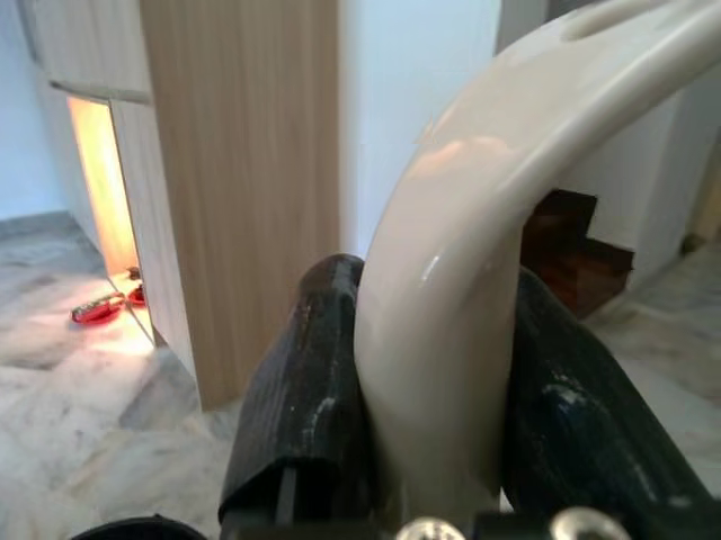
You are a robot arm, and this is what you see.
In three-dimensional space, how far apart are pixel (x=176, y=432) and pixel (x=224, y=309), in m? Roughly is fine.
It comes to 0.31m.

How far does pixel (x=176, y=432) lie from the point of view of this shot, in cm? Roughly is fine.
Pixel (x=176, y=432) sits about 106cm away.

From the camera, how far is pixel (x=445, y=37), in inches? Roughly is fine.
34in or so.

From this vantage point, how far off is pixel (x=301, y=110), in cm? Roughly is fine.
Pixel (x=301, y=110) sits about 104cm away.

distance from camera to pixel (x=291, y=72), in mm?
Its depth is about 998mm.

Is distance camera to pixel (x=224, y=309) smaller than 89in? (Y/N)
Y

